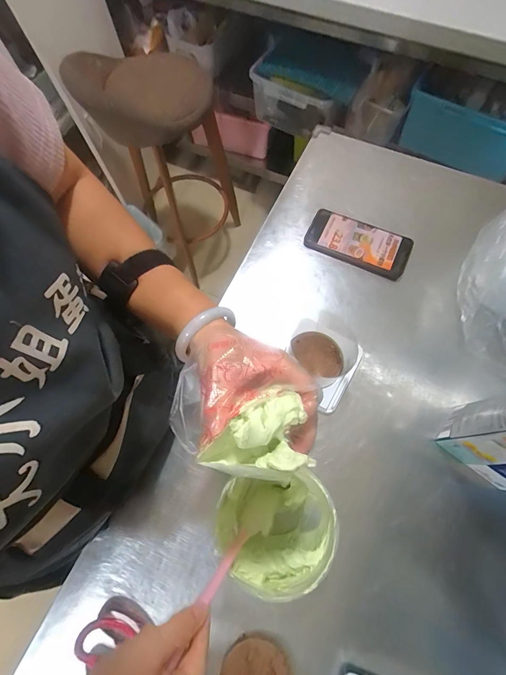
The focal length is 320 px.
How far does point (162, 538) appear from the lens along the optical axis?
38.8 centimetres

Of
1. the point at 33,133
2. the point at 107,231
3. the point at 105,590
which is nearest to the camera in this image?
the point at 33,133

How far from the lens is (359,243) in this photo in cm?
51.2

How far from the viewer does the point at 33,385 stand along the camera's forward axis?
0.20m

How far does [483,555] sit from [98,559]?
475 millimetres

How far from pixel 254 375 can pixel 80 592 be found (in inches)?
14.03

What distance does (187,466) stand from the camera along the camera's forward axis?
1.349ft

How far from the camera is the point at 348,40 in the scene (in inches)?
34.22

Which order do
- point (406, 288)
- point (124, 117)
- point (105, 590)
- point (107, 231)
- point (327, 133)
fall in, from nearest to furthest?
point (107, 231) < point (105, 590) < point (406, 288) < point (327, 133) < point (124, 117)

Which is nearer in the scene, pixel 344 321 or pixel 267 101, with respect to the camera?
pixel 344 321

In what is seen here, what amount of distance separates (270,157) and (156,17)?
75.6 cm

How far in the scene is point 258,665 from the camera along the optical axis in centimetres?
33.3

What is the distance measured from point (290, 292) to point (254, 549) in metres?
0.35

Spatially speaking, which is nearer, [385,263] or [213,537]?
[213,537]

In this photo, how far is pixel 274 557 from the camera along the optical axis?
33.3 centimetres

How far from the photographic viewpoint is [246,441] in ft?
0.71

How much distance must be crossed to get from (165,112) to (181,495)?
877 mm

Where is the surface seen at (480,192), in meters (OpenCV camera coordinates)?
(0.373, -0.238, 0.527)

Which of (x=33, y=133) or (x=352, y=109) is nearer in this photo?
(x=33, y=133)

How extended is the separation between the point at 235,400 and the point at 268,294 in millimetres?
329

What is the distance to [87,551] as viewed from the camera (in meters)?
0.38

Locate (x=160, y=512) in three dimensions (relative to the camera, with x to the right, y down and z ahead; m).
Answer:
(-0.114, 0.216, 0.397)

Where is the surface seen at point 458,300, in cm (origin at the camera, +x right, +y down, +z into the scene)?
(28.8, -5.3, 45.1)
